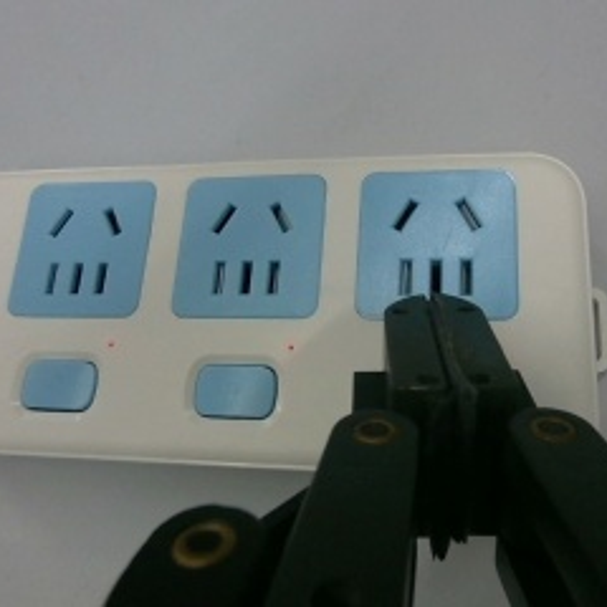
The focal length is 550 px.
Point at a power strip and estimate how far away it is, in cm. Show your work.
Position in the image: (239, 304)
Edge pixels: (229, 165), (240, 464)
Apparent size = sqrt((240 - 229)^2 + (464 - 165)^2) = 299 px
Physical size ≈ 6.9 cm
Distance from the camera = focal length * physical size / apparent size = 550 * 6.9 / 299 = 12.7 cm
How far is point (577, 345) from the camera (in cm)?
11.0
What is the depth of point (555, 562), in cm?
6.1
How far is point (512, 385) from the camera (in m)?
0.077
